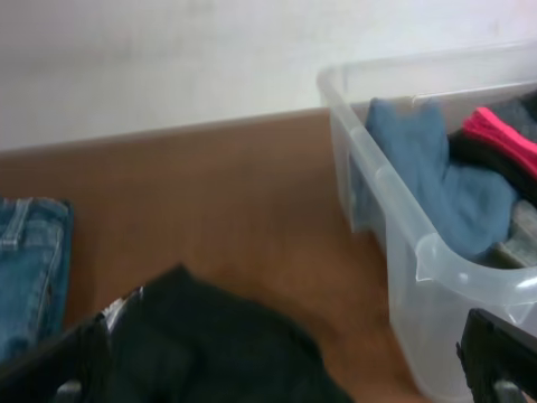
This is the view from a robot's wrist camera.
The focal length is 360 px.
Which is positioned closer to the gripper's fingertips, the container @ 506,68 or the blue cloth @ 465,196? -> the blue cloth
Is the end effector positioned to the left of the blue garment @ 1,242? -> no
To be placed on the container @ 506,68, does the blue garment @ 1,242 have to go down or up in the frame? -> up
